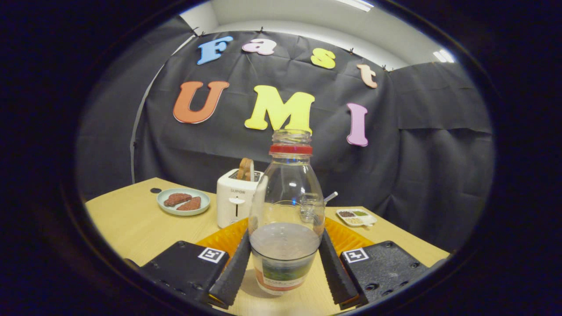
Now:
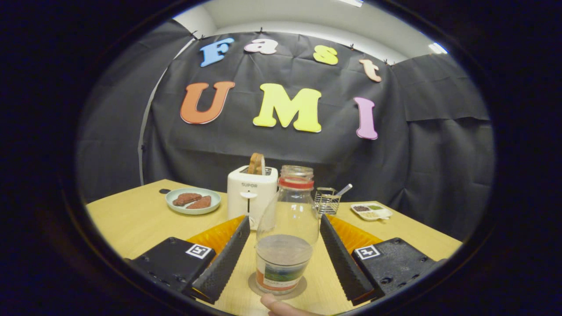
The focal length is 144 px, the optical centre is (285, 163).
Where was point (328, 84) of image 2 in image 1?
[323, 89]
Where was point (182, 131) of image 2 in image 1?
[174, 129]
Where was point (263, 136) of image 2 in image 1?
[253, 138]
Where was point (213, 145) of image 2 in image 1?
[204, 146]
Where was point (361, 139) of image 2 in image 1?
[350, 145]
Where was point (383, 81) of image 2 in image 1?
[379, 88]
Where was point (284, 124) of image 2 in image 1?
[275, 128]
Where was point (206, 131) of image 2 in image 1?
[198, 131]
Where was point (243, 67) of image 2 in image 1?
[239, 67]
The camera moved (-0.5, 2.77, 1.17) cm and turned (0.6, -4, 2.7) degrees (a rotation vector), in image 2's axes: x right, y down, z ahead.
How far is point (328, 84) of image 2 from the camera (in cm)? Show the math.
In image 1: (323, 89)
Lens distortion: too large to triangulate
Depth ≈ 69.2 cm
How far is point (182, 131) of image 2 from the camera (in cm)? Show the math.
In image 1: (174, 129)
Lens distortion: too large to triangulate
Depth ≈ 62.4 cm
